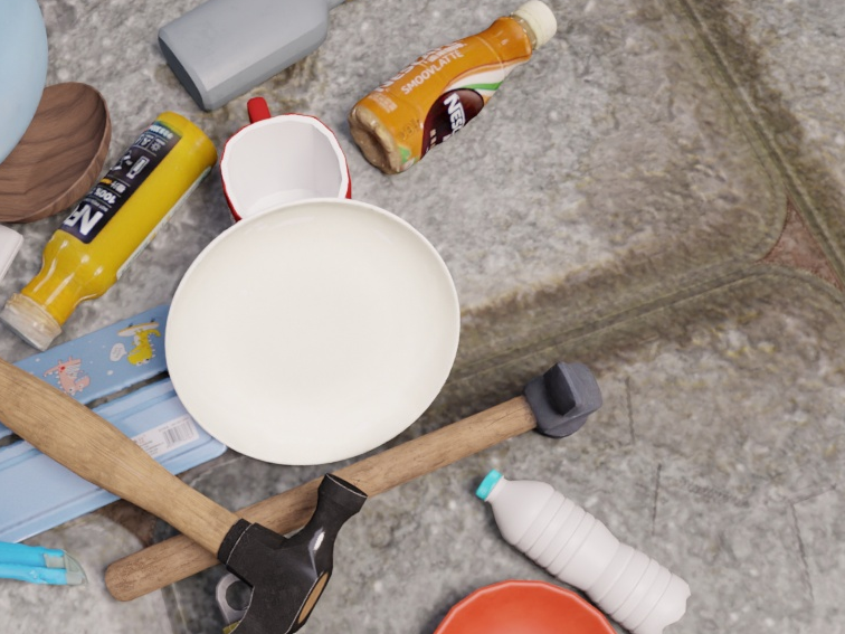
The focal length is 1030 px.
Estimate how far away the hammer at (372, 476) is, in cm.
62.4
